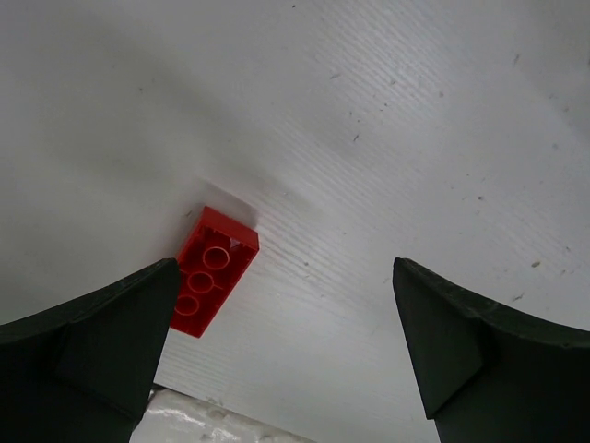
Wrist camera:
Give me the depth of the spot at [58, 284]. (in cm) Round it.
19 cm

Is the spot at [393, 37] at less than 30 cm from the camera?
yes

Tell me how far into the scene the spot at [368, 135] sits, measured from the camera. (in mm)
183 mm

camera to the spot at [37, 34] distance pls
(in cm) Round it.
15 cm

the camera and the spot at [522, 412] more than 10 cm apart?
no

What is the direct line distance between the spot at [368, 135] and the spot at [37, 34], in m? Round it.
0.15 m

